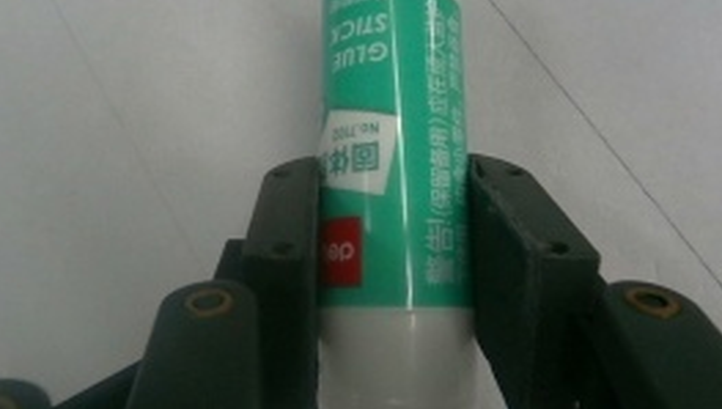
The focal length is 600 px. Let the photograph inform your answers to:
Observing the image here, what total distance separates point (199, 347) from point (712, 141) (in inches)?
4.99

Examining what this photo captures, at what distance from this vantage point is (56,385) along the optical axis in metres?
0.128

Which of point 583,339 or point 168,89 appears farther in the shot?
point 168,89

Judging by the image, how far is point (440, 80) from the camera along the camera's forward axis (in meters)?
0.082

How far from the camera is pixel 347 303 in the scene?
0.254 feet

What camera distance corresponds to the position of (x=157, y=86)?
0.466ft

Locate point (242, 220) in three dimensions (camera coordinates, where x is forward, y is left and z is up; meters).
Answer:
(0.135, 0.027, -0.004)

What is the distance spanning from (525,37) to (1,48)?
0.428 feet

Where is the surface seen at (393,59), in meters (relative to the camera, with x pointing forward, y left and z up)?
(0.080, -0.004, 0.020)

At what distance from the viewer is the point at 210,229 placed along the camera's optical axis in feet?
0.443

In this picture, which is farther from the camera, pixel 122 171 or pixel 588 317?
pixel 122 171

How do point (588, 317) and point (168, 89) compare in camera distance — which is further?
point (168, 89)

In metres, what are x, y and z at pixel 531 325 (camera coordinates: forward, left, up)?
(0.069, -0.019, -0.014)

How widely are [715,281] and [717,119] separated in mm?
37

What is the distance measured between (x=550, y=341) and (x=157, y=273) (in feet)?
0.302

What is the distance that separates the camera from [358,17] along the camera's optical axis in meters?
0.082

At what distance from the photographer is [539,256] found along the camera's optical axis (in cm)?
6.8

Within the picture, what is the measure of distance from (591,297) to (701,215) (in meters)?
0.081

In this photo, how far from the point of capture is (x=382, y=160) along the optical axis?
0.079m

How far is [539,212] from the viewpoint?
0.250 ft
